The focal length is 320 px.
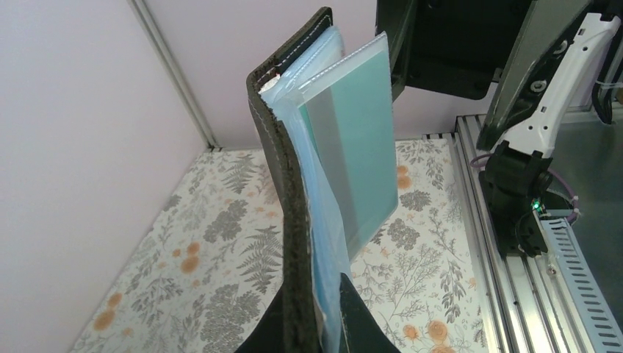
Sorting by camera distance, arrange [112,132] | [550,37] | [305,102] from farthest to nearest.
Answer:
[112,132]
[550,37]
[305,102]

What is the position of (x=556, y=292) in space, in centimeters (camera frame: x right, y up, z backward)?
(36.4, -17.4, -46.9)

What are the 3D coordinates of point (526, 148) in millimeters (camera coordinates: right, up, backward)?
(319, 41, -471)

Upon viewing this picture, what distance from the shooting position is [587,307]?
1.467ft

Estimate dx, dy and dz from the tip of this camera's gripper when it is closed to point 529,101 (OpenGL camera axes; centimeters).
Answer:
(11.3, 7.4, -7.2)

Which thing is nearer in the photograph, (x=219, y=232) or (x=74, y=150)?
(x=74, y=150)

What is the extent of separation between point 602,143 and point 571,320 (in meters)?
0.424

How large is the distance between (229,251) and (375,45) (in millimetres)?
615

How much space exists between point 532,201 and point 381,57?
0.552 m

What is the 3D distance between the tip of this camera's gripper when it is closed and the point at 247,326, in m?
0.507

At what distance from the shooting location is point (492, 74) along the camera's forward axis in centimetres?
18.4

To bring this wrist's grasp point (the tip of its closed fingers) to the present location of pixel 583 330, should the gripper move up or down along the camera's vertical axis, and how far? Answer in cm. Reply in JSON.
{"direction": "down", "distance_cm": 17.6}

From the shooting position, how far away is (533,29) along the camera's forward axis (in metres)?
0.133

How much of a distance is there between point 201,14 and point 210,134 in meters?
0.357

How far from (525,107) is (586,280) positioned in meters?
0.469

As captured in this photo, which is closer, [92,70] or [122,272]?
[92,70]

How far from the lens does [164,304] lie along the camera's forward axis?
60.4 centimetres

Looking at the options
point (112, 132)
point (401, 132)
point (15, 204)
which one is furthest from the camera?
point (401, 132)

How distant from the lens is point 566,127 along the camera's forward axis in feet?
2.333

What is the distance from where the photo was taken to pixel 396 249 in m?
0.584

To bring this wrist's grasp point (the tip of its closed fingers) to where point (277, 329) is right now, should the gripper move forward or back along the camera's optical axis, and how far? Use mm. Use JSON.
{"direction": "back", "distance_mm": 36}

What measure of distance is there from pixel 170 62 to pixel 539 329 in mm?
944

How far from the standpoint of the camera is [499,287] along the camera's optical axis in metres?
0.499

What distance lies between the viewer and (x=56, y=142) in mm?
562

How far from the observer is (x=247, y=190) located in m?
0.794

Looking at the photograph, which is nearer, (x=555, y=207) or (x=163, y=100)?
(x=555, y=207)

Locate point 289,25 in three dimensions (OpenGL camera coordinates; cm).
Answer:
(-5.5, 34.7, -73.2)
